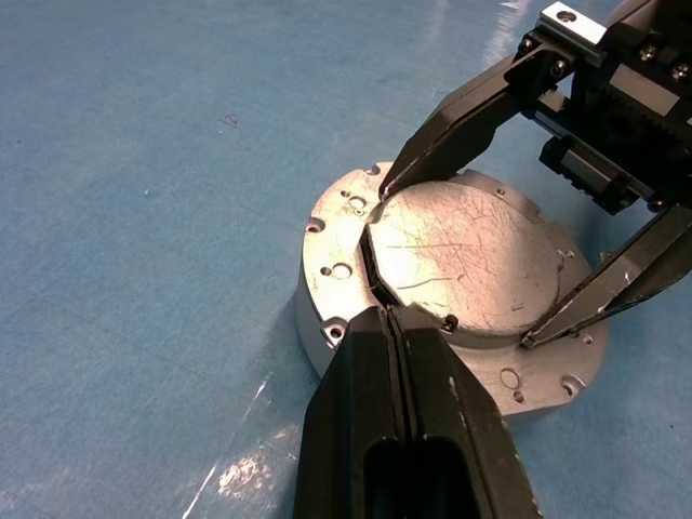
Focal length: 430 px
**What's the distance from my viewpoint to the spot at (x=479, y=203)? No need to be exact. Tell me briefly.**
Roughly 136 millimeters.

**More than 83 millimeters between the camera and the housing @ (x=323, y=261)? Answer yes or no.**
yes

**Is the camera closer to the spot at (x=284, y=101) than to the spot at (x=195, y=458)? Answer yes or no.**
no

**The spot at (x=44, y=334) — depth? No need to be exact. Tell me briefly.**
Around 126 millimeters.

